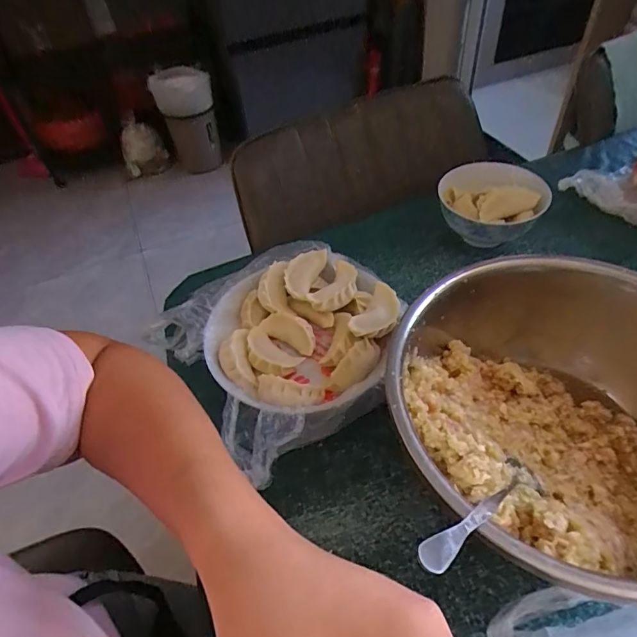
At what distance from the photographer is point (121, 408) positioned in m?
0.260

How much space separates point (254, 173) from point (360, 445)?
0.449 m

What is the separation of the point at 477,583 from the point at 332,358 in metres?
0.214

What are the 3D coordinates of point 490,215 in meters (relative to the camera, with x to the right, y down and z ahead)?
(0.198, -0.118, 0.531)

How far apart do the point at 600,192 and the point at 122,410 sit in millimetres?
628

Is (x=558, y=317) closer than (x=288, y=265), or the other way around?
(x=558, y=317)

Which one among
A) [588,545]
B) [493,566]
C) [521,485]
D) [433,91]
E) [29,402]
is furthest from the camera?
[433,91]

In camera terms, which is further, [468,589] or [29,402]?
[468,589]

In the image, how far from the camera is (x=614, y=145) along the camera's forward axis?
714 millimetres

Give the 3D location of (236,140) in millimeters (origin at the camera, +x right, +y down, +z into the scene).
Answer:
(-92, -198, 513)

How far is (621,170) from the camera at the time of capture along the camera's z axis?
0.655 metres

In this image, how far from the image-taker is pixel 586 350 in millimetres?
416

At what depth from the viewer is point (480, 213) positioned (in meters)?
0.532

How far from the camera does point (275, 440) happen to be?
365 millimetres

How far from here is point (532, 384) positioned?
0.425 metres

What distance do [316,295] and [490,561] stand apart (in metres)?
0.277

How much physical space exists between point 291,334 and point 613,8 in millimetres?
1487

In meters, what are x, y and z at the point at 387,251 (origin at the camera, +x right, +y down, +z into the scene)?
(0.088, -0.085, 0.587)

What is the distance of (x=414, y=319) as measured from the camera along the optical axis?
14.35 inches

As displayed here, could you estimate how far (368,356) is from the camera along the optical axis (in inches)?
17.10

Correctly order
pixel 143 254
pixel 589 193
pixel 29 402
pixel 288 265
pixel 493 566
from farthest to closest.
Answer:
pixel 143 254, pixel 589 193, pixel 288 265, pixel 493 566, pixel 29 402

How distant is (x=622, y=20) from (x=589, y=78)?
32.37 inches
